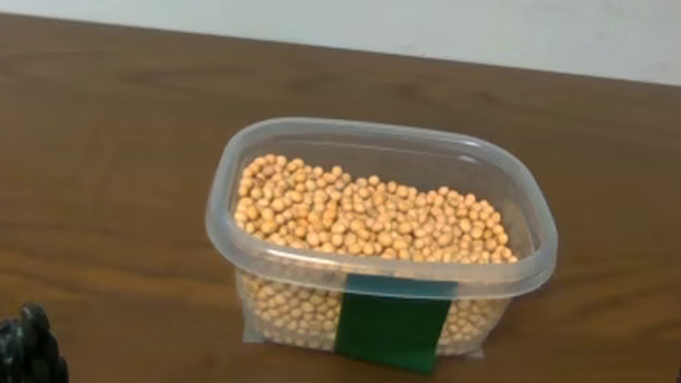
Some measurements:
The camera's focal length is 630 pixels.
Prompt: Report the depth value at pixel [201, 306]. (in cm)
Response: 32.0

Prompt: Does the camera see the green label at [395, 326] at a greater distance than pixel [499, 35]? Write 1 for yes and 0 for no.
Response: 0

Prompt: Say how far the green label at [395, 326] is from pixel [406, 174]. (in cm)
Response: 9.6

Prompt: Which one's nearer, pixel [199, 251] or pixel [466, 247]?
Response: pixel [466, 247]

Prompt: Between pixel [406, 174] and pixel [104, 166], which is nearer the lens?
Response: pixel [406, 174]

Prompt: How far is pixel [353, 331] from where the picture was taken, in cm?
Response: 28.3

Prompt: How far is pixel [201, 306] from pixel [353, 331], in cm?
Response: 8.5

